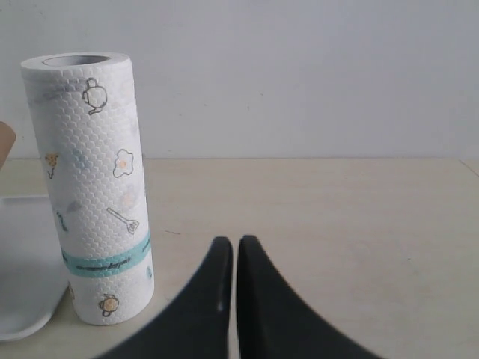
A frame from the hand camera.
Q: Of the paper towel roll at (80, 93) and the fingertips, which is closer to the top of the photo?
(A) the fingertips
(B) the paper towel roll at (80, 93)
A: (B) the paper towel roll at (80, 93)
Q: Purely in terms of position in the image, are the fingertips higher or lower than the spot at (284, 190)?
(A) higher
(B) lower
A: (B) lower
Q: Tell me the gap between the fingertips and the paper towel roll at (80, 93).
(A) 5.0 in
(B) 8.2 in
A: (B) 8.2 in
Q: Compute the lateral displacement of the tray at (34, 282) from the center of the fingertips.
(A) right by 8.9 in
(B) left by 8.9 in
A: (B) left by 8.9 in
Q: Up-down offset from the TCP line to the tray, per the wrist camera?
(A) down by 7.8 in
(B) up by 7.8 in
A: (A) down by 7.8 in
